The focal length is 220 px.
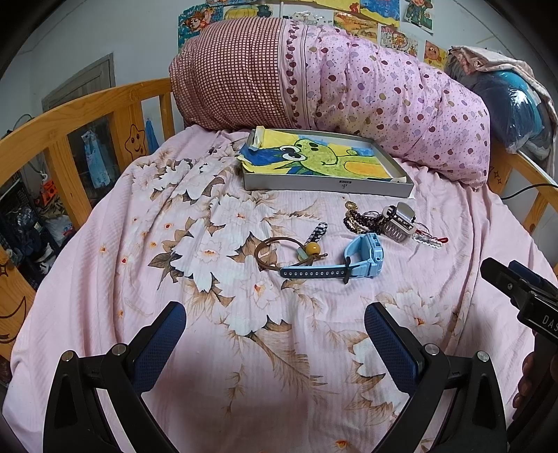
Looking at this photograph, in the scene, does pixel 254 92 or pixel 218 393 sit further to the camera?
pixel 254 92

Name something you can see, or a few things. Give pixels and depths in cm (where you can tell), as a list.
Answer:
- dark bead bracelet (359, 219)
- rolled pink quilt (367, 94): 41.1 cm
- red cord (431, 239)
- yellow bead (313, 248): 25.0 cm
- shallow grey box (323, 186): 37.1 cm

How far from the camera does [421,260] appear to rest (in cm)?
25.9

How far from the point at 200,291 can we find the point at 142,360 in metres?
0.156

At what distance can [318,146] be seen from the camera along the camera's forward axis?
0.520 m

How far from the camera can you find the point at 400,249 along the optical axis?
0.274 metres

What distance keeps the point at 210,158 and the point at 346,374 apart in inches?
18.70

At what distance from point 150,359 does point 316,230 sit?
0.256m

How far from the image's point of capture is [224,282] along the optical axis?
0.225 m

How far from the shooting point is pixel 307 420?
0.127 meters

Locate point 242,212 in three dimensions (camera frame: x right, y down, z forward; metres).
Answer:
(-0.049, -0.044, 0.316)

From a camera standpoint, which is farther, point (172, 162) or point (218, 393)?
point (172, 162)

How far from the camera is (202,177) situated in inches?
14.75

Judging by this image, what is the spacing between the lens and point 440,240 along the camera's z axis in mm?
288

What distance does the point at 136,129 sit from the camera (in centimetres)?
38.1

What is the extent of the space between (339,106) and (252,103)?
0.754 ft

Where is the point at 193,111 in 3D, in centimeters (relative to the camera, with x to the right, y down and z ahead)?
(-26.2, -42.0, 55.6)

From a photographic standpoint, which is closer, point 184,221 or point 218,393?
point 218,393
